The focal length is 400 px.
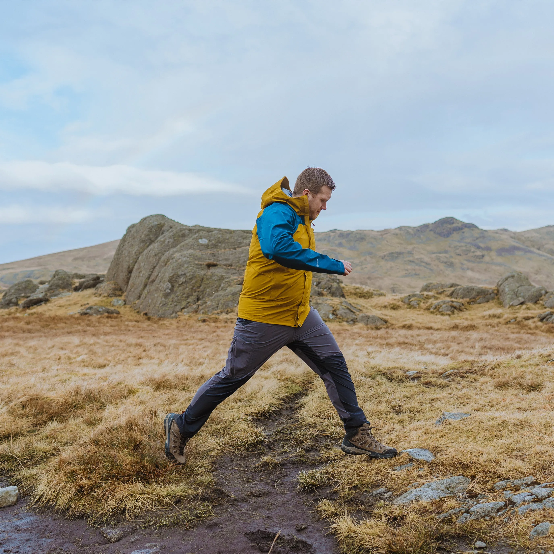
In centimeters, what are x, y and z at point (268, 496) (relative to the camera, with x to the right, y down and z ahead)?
(-8, 210, 386)

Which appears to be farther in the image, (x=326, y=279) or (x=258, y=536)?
(x=326, y=279)

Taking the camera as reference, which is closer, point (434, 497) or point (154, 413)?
point (434, 497)

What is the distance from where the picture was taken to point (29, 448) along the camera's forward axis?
4629mm

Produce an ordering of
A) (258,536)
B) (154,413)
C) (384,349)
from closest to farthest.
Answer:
(258,536) → (154,413) → (384,349)

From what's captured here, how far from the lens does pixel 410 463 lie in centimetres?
412

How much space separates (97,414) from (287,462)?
2.82 m

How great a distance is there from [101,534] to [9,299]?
123 feet

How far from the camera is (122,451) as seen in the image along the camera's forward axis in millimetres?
4234

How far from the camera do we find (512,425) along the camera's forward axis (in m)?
4.68

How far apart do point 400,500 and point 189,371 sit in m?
5.63

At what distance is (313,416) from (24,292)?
40.3 meters

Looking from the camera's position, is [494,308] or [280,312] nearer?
[280,312]

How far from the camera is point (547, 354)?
8.33m

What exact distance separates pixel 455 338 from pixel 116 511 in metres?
14.0

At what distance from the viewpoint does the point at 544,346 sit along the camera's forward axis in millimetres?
12008

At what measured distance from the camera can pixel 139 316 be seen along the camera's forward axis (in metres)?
25.9

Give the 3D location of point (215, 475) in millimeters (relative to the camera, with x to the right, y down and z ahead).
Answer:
(-656, 2099, 4270)

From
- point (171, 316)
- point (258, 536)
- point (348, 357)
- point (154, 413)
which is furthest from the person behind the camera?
point (171, 316)

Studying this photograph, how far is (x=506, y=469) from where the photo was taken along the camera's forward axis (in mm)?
3617

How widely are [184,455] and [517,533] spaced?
3101 millimetres

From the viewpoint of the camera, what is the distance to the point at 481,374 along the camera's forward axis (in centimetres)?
770

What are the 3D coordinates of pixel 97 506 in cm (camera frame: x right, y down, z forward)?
(-157, 200, 352)
